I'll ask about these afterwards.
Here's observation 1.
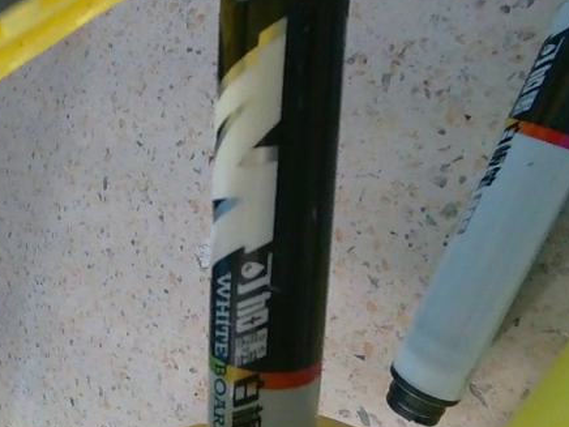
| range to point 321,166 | 64 millimetres |
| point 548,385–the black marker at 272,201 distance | 72 millimetres |
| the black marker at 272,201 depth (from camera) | 62 millimetres |
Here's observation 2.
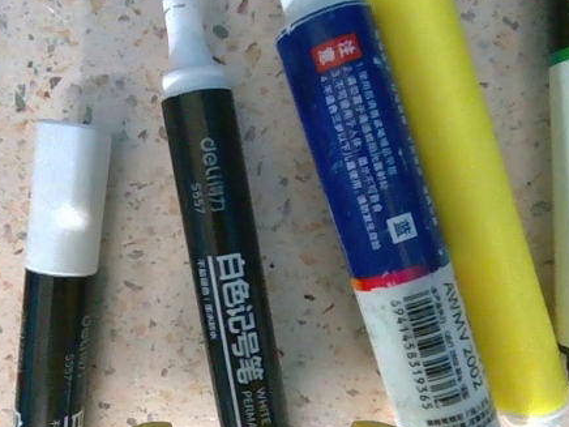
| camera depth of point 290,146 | 112 millimetres |
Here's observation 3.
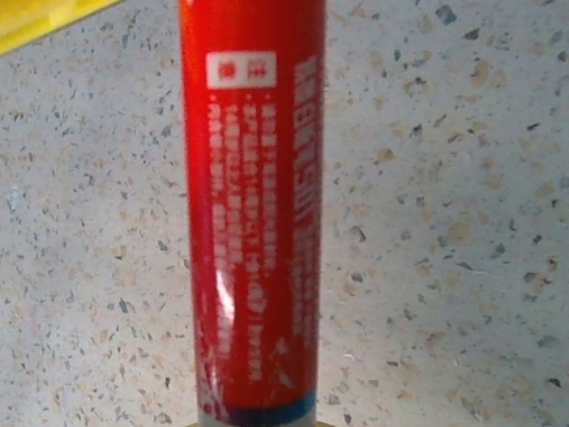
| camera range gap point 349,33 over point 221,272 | 77 millimetres |
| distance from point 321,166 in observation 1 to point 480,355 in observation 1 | 66 millimetres |
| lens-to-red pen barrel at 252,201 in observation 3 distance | 50 millimetres |
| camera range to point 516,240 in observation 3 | 109 millimetres |
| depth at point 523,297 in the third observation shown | 107 millimetres |
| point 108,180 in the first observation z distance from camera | 205 millimetres |
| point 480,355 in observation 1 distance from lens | 106 millimetres |
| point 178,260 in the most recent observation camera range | 153 millimetres |
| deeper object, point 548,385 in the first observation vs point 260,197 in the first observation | point 548,385 in the first observation |
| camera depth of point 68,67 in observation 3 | 182 millimetres |
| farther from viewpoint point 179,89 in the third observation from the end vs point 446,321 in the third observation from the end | point 179,89 in the third observation from the end |
